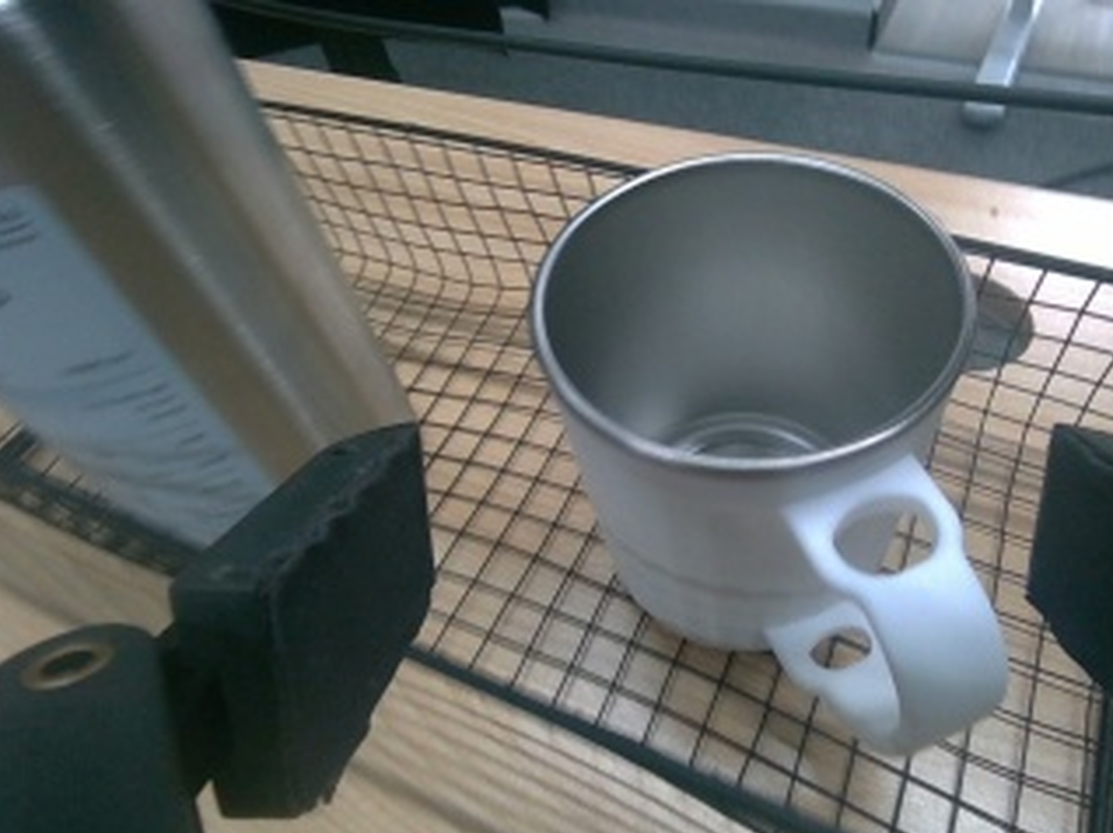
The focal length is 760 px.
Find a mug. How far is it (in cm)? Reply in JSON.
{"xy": [747, 404], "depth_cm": 23.8}
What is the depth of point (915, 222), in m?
0.159
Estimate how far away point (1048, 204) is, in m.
0.308
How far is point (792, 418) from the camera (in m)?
0.236
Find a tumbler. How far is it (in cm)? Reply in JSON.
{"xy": [117, 264], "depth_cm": 14.9}
